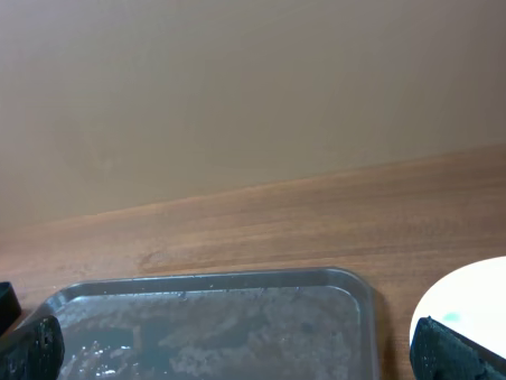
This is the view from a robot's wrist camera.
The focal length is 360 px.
wrist-cam TCP alignment to the tray at pixel 249,336: Right by 10 millimeters, down by 181 millimeters.
forward fingertip travel left to the tray at pixel 249,336: 180 millimeters.
